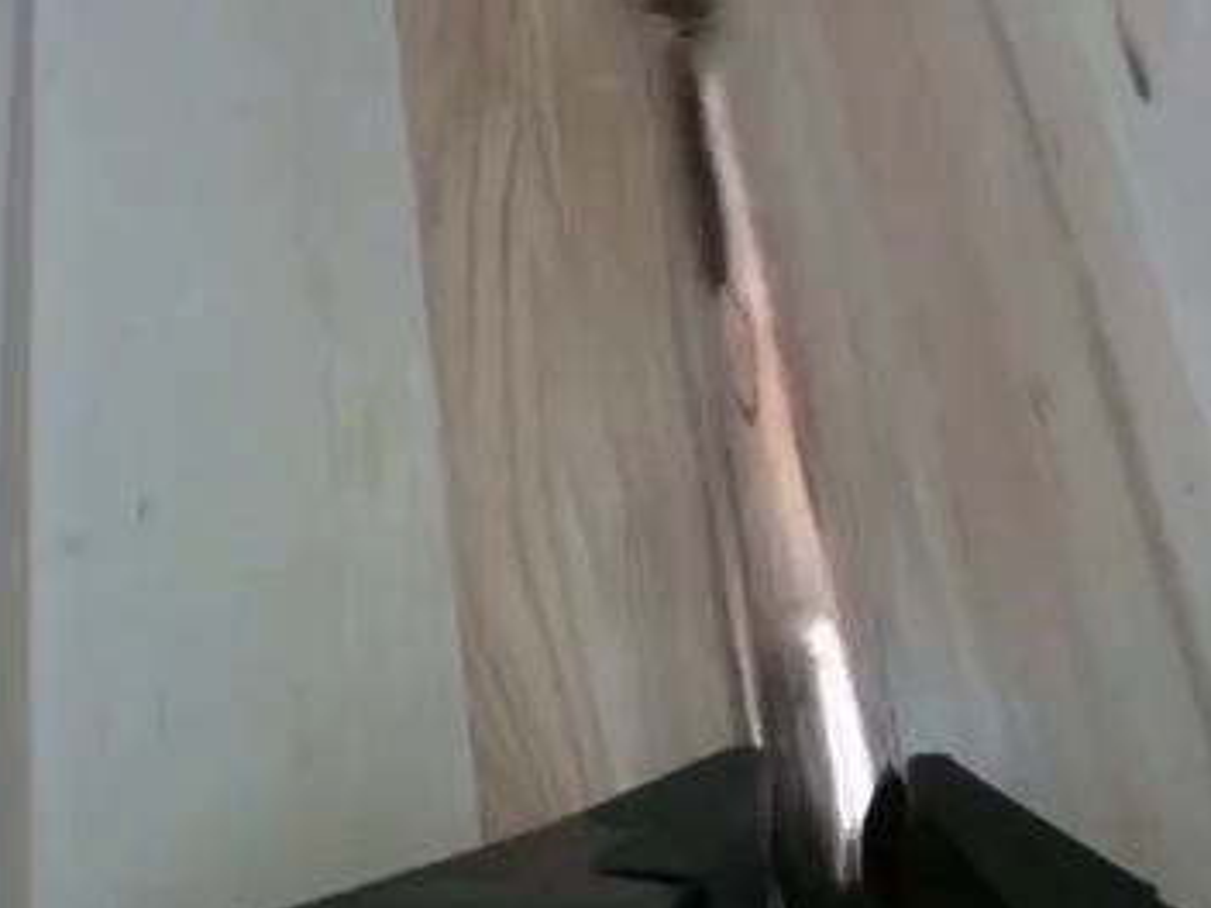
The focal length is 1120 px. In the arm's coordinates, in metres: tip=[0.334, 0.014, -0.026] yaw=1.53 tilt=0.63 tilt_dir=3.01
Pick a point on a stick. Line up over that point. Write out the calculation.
Stick: pixel (762, 503)
Going straight down, the gripper lands at: (833, 801)
Gap right in the image: about -0.008 m
Gap up in the image: about 0.026 m
Image right, in the arm's axes = (cos(yaw), sin(yaw)) = (cos(1.53), sin(1.53)) = (0.041, 0.999)
Image up, in the arm's axes = (-sin(yaw), cos(yaw)) = (-0.999, 0.041)
Move = gap right * image right + gap up * image up = -0.008 * (0.041, 0.999) + 0.026 * (-0.999, 0.041) = (-0.026, -0.007) m
Goal = tip + move = (0.334, 0.014) + (-0.026, -0.007) = (0.308, 0.007) m
Length of the move = sqrt((-0.026)^2 + (-0.007)^2) = 0.027 m
Lined up to begin with (within 0.02 m)? 0.027 >= 0.02, so no
